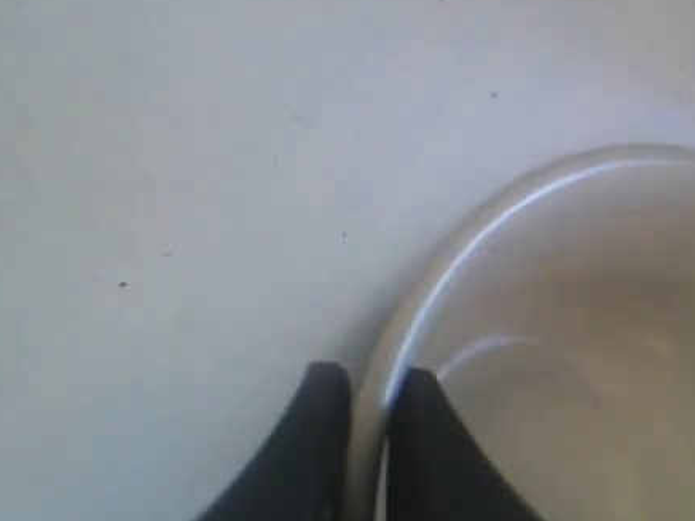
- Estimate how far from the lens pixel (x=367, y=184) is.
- About 197 mm.
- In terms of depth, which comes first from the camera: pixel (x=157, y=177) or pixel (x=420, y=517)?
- Pixel (x=420, y=517).
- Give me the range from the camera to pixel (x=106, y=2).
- About 167 mm.
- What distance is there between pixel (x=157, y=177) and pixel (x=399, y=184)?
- About 61 mm.
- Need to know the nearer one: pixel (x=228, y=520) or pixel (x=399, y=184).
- Pixel (x=228, y=520).
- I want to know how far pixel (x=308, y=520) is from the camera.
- About 79 mm.
